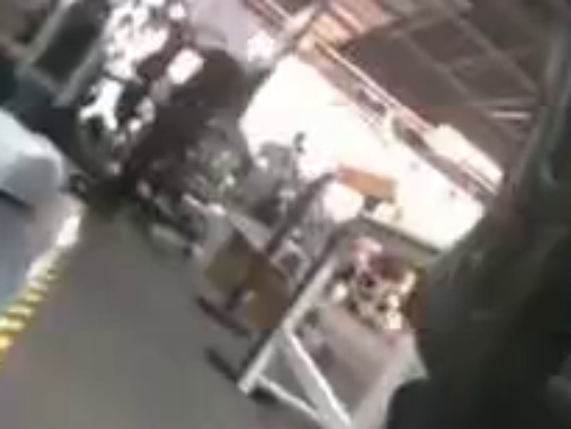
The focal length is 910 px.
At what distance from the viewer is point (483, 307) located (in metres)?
0.798

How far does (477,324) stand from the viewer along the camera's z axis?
0.798m

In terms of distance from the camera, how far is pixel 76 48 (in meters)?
4.635

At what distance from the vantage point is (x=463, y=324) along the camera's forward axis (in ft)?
2.676
